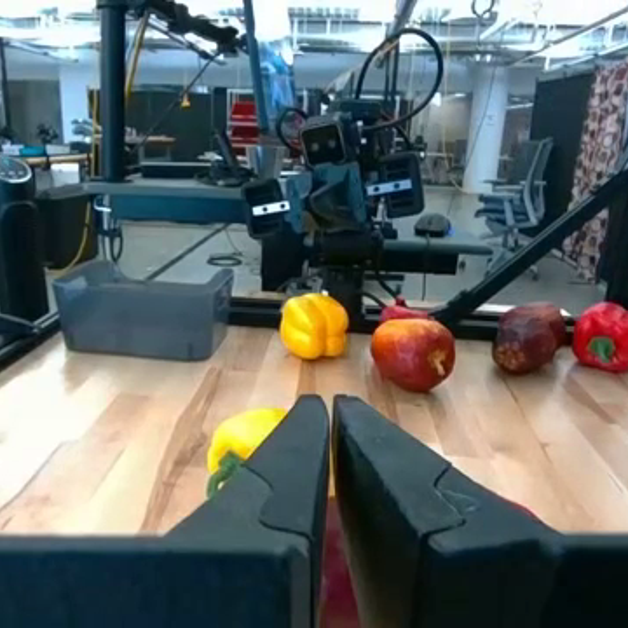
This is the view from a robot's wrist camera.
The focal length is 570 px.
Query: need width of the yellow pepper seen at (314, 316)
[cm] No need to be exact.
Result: 8 centimetres
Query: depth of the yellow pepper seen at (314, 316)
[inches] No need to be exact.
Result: 25 inches
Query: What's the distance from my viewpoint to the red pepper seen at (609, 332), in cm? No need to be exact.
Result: 63 centimetres
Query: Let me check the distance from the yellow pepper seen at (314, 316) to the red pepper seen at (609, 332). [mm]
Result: 334 millimetres
